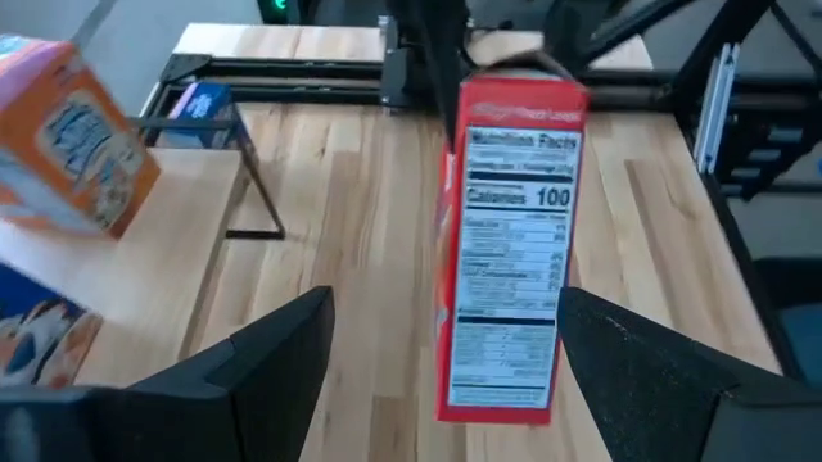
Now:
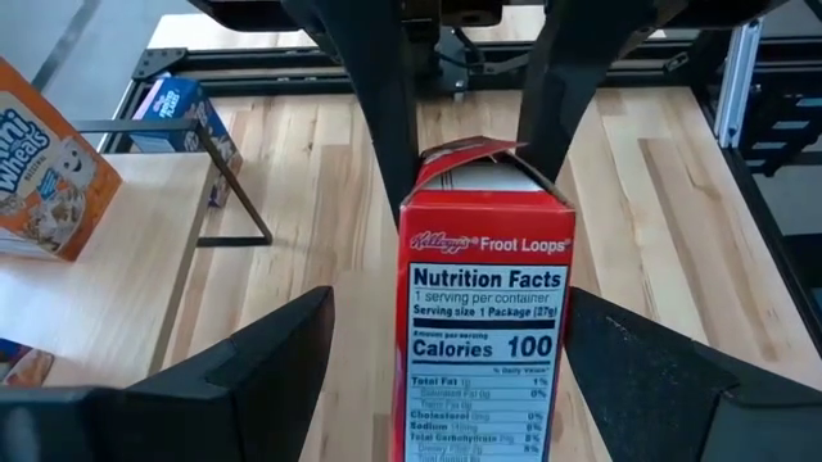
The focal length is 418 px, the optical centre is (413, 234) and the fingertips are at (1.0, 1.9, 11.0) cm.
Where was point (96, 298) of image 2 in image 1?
[139, 273]
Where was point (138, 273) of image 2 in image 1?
[174, 254]
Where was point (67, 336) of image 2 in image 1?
[115, 303]
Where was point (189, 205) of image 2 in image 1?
[221, 197]
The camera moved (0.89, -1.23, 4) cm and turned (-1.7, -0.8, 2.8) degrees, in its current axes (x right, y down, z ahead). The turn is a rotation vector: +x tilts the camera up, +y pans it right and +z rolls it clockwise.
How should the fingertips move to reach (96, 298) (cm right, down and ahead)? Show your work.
In image 1: (139, 273)
Lens distortion: small
With the camera's turn undone = (139, 273) rotated by (1.7, 0.8, -2.8) degrees = (150, 273)
Shift in x = 150 - 96 = 54 px
Pixels from centre = 150 - 413 = -263 px
Depth = (focal length × move right - pixels from centre × move ahead) / shift = (418 × 0.89 - (-263) × 4) / 54 = (372.02 - (-1052)) / 54 = 1424.02 / 54 = 26.4 cm
Right of the camera ≈ -20.3 cm
Down from the camera ≈ 4.1 cm
Offset = (right, down, depth) - fingertips = (-20.3, 4.1, 26.4) - (1.0, 1.9, 11.0) = (-21.3, 2.2, 15.4) cm
Between the fingers? no
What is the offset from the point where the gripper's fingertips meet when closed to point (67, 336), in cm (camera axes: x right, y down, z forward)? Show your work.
In image 1: (115, 303)
Lens distortion: small
With the camera's turn undone = (115, 303) rotated by (1.7, 0.8, -2.8) degrees = (129, 304)
Shift in x = 129 - 67 = 62 px
Pixels from centre = 129 - 413 = -284 px
Depth = (focal length × move right - pixels from centre × move ahead) / shift = (418 × 0.89 - (-284) × 4) / 62 = (372.02 - (-1136)) / 62 = 1508.02 / 62 = 24.3 cm
Right of the camera ≈ -20.4 cm
Down from the camera ≈ 6.1 cm
Offset = (right, down, depth) - fingertips = (-20.4, 6.1, 24.3) - (1.0, 1.9, 11.0) = (-21.4, 4.2, 13.3) cm
Between the fingers? no
